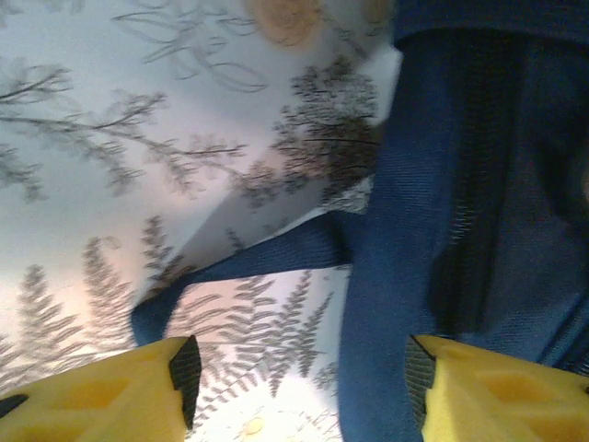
Which of the floral cloth at (110, 138) and the thinner strap at (258, 262) is closer to the fingertips?
Answer: the thinner strap
